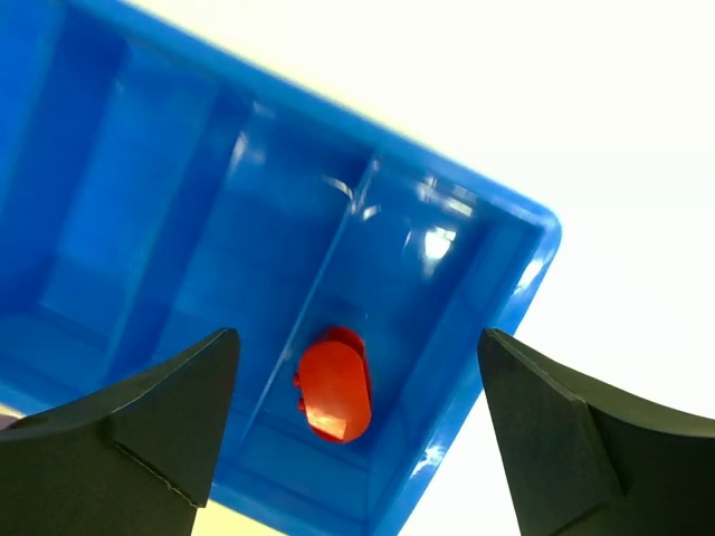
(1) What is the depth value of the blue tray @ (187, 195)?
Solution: around 23.2cm
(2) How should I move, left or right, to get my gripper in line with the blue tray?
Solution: left
